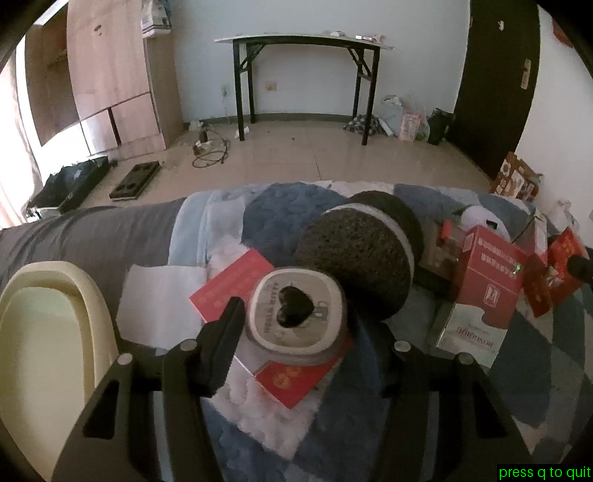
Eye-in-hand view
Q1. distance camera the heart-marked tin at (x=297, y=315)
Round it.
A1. 9 centimeters

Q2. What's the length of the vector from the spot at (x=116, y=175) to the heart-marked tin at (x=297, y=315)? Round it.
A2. 168 centimeters

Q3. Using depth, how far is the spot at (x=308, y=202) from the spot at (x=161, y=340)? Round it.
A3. 17 centimeters

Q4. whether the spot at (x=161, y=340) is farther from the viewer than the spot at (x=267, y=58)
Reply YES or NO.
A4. NO

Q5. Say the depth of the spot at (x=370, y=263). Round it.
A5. 10 centimeters

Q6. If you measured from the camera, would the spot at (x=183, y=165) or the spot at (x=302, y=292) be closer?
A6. the spot at (x=302, y=292)

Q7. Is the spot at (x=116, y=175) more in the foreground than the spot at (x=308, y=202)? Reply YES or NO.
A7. NO

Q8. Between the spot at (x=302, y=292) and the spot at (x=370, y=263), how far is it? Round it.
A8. 3 centimeters

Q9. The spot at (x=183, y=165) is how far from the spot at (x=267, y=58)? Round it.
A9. 98 centimeters

